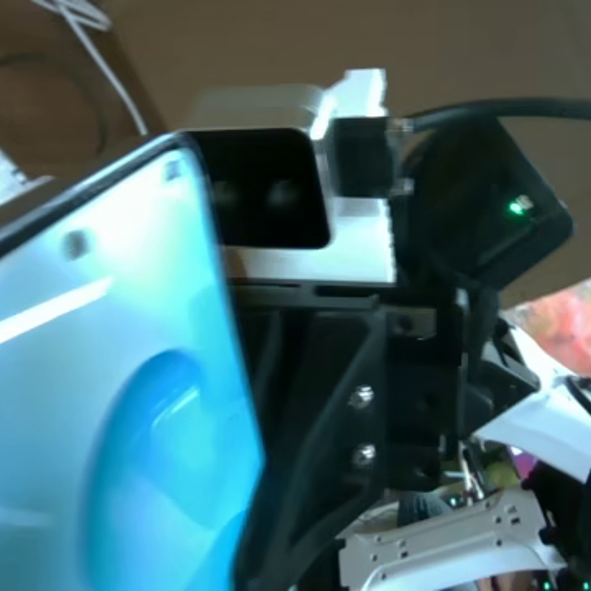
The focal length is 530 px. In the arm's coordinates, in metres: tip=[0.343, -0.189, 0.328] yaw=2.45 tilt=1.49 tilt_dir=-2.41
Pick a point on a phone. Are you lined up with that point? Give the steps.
Phone: pixel (33, 444)
Spot straight below the gripper: (227, 518)
Error right in the picture ≈ -0.048 m
Error up in the picture ≈ -0.022 m (as if seen from straight overhead; perspective puts the point's pixel above the landing spot)
Picture right, in the arm's axes = (cos(yaw), sin(yaw)) = (cos(2.45), sin(2.45)) = (-0.770, 0.638)
Picture up, in the arm's axes = (-sin(yaw), cos(yaw)) = (-0.638, -0.770)
Move = error right × picture right + error up × picture up = -0.048 × (-0.770, 0.638) + (-0.022) × (-0.638, -0.770) = (0.051, -0.014) m
Goal = tip + move = (0.343, -0.189) + (0.051, -0.014) = (0.394, -0.203) m
Distance to move = √(0.051² + (-0.014)²) = 0.053 m
Lined up (within 0.02 m)? 0.053 ≥ 0.02, so no
